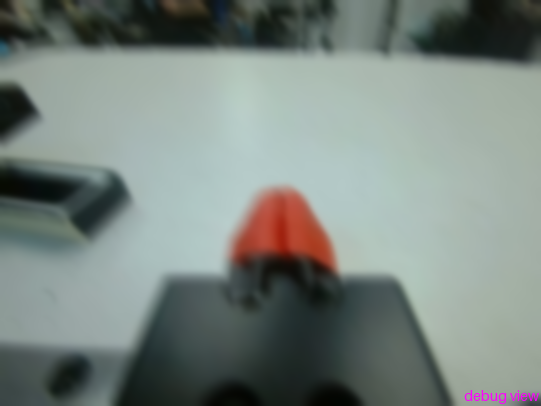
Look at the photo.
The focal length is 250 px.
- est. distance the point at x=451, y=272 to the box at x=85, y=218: 20.9 cm
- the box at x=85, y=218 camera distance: 15.0 cm
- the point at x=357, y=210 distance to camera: 17.2 cm
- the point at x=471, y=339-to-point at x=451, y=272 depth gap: 2.6 cm
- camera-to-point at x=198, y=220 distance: 16.6 cm
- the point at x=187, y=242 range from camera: 15.1 cm
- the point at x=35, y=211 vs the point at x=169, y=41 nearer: The point at x=35, y=211
